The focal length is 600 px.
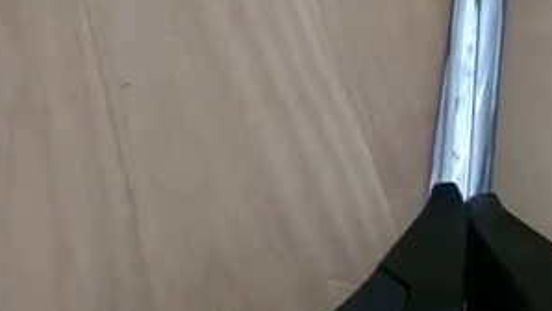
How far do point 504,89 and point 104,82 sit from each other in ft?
0.23

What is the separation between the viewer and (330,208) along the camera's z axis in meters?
0.10

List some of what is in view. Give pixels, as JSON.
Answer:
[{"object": "thin handle", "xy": [478, 52]}]

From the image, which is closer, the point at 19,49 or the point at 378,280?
the point at 378,280

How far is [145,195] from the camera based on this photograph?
108 mm

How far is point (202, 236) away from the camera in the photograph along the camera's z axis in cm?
10.6

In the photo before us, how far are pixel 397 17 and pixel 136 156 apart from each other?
51mm

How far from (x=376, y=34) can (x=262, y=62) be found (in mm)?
21

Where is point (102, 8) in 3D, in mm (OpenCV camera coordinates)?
(-30, -27, 115)

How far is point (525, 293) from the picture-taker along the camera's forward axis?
0.215 ft

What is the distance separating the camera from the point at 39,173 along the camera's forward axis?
112 mm

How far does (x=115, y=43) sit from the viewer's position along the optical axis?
11.3 cm

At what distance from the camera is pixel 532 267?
2.80 inches

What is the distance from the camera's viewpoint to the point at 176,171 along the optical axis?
0.11m

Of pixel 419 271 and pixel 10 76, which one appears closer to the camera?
pixel 419 271

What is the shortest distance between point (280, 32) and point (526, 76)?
45 mm

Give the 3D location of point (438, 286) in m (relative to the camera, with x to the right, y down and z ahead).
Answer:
(0.019, 0.015, 0.068)
